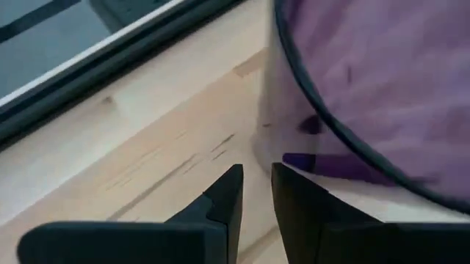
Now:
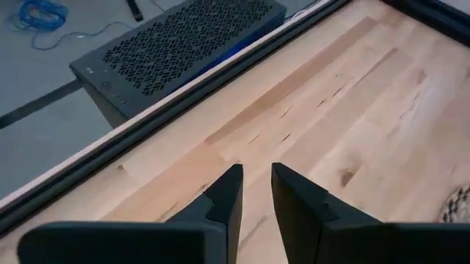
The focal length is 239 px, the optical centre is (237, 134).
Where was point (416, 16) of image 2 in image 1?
out of view
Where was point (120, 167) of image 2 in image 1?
[108, 100]
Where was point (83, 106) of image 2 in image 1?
[92, 20]
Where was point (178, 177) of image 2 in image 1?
[190, 121]
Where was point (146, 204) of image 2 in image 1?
[144, 157]
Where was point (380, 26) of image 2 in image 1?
out of view
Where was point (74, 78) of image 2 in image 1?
out of view
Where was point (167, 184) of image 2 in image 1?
[175, 131]
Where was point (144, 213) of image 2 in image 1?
[140, 169]
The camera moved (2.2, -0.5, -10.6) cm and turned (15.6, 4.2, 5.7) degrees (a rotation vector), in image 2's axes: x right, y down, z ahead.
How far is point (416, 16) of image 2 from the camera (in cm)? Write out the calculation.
In image 1: out of view, so can't triangulate
Depth ~ 51.4 cm
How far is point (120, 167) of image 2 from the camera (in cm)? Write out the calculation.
In image 1: (108, 100)
Lens distortion: small
Without the rotation = (108, 100) rotated by (-15.6, -4.2, -5.7) degrees = (84, 180)
Disparity in x = 84 - 120 = -36 px
Pixels from centre = 84 - 237 = -153 px
Depth = (focal length * move right - pixels from centre * move ahead) / disparity = (239 * 2.2 - (-153) * (-10.6)) / (-36) = (525.8 - 1621.8) / (-36) = -1096 / (-36) = 30.4 cm
